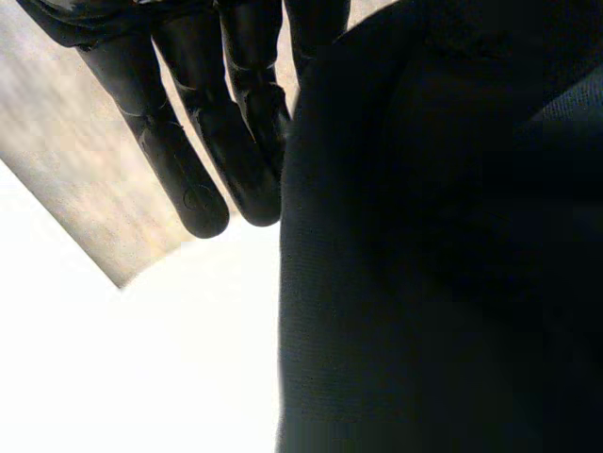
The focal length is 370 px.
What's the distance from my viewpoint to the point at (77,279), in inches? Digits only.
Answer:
20.9
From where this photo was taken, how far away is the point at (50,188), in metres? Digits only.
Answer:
0.552
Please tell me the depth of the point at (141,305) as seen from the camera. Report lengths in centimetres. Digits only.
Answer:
47.6
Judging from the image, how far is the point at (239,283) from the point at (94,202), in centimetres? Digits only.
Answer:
33.7
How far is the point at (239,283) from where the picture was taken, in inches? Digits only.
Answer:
14.7
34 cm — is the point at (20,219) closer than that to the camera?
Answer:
No.
